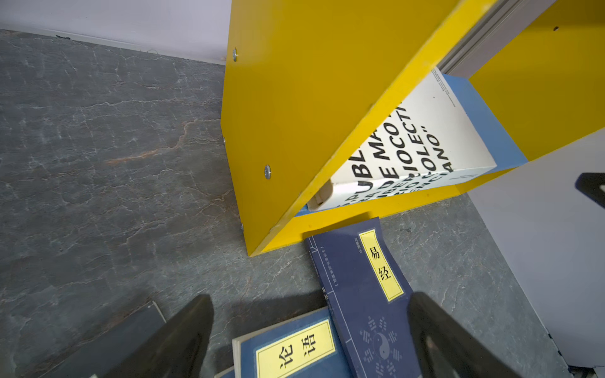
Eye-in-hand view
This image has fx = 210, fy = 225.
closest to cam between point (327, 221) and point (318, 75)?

point (318, 75)

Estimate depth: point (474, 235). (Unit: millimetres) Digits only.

474

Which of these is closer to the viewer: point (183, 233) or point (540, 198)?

point (183, 233)

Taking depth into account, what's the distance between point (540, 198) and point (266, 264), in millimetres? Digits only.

579

